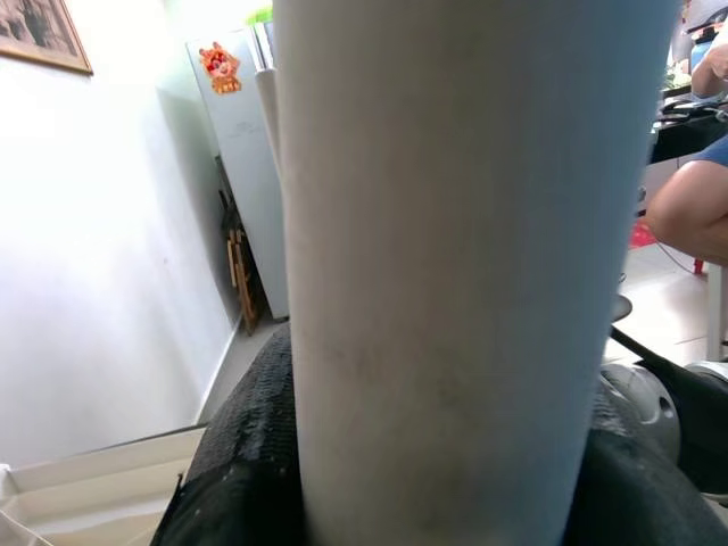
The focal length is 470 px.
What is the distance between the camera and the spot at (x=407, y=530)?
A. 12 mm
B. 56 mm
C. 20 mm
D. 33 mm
B. 56 mm
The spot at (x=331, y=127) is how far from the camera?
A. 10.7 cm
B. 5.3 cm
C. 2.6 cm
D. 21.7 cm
B. 5.3 cm
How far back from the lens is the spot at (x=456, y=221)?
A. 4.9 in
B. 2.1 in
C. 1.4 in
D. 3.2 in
B. 2.1 in
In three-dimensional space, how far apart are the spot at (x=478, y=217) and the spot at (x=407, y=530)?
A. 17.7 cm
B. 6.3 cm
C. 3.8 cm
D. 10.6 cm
C. 3.8 cm
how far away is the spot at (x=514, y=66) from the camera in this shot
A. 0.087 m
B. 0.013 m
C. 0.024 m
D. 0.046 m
D. 0.046 m
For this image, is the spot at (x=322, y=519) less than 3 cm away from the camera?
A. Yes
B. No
B. No
